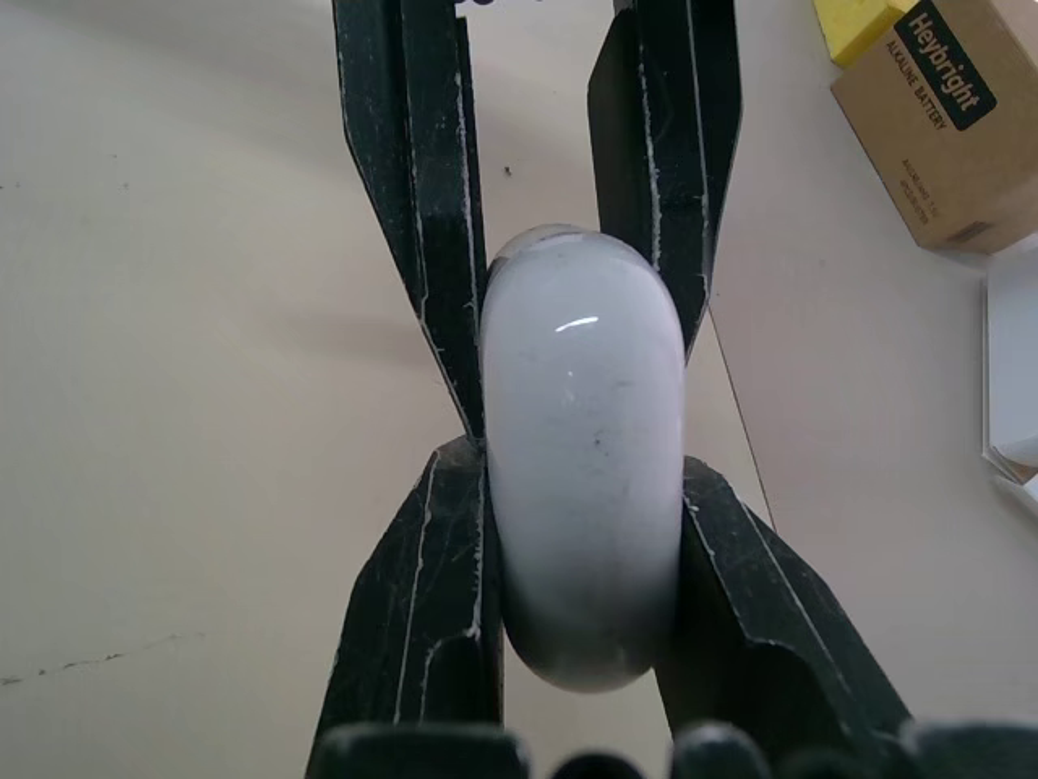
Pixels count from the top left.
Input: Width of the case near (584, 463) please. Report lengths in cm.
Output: about 2.1 centimetres
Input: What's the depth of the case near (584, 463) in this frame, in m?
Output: about 0.063 metres
